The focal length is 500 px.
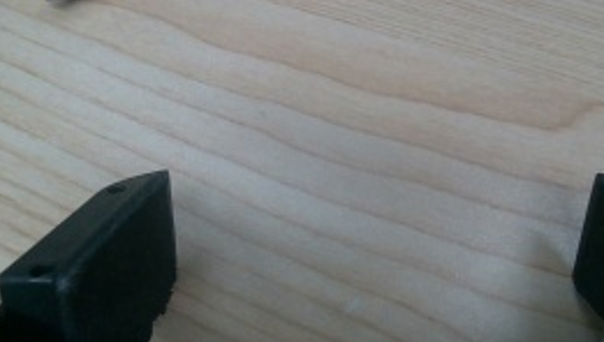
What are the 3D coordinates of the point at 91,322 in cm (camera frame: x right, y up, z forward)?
(-2.7, -2.0, 6.6)

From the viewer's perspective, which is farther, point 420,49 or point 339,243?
point 420,49

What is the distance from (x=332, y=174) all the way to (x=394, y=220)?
1.7cm

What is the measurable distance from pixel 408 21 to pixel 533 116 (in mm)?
41

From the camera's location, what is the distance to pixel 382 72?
0.12 m

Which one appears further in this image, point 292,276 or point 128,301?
point 292,276

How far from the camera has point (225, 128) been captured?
0.390 ft

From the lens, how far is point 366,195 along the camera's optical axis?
109 millimetres

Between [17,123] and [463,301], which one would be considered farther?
[17,123]

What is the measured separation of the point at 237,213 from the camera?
108mm

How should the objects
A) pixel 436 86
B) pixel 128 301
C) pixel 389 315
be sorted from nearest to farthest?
pixel 128 301, pixel 389 315, pixel 436 86

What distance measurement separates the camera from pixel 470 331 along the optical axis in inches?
3.74

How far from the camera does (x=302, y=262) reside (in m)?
0.10

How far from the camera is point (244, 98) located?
0.403 ft

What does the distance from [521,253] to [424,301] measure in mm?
23

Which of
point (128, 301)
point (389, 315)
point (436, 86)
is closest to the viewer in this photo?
point (128, 301)

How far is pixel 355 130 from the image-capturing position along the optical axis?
0.384ft

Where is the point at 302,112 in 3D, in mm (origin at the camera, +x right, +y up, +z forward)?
(0, 14, 120)

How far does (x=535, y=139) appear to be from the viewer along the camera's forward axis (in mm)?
114

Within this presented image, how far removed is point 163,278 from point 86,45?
72mm

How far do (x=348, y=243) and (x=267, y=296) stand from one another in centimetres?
2.0

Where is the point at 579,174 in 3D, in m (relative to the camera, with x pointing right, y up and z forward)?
(0.062, -0.001, 0.109)

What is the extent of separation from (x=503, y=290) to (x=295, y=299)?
4.2 cm
